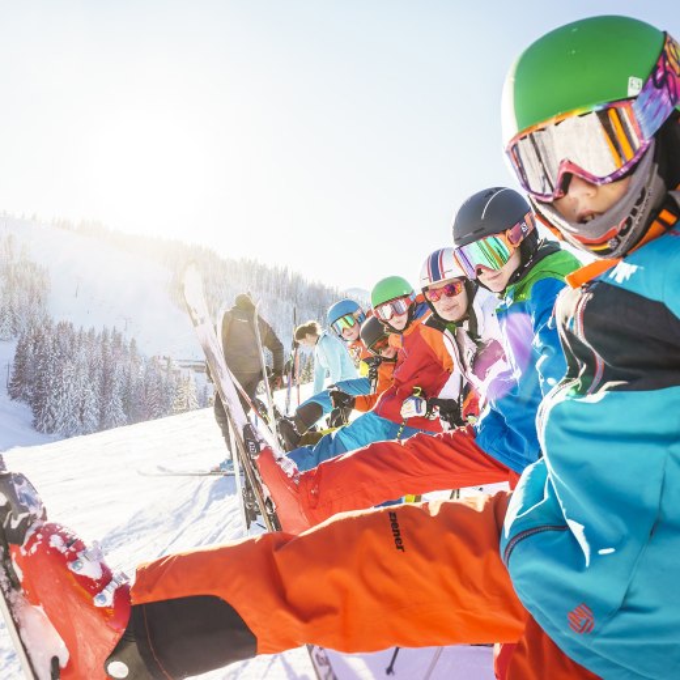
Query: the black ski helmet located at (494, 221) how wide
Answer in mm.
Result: 243 mm.
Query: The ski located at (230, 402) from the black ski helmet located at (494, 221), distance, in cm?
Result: 98.6 cm.
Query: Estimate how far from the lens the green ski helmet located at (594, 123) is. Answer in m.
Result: 1.016 m.
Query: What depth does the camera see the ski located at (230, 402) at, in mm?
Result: 1990 mm.
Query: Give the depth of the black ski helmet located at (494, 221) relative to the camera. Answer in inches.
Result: 68.1 in.
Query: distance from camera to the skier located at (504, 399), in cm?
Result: 158.2 cm.
